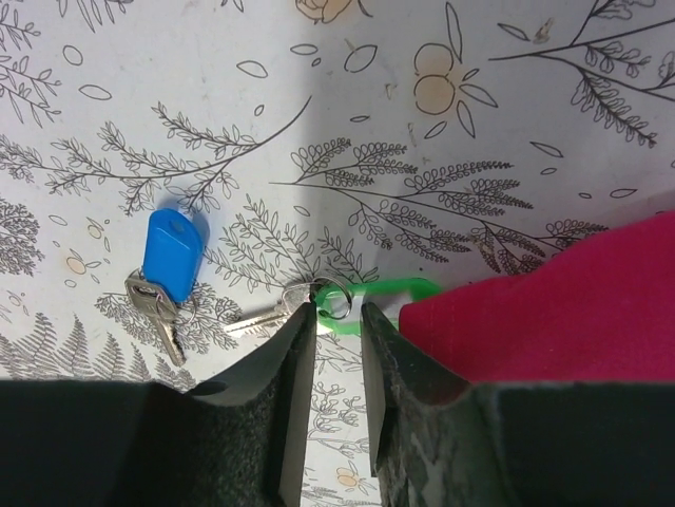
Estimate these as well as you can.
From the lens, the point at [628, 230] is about 10.6 centimeters away.
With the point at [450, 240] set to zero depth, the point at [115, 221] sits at 2.9 centimeters.
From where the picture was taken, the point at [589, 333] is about 10.7 centimeters away.
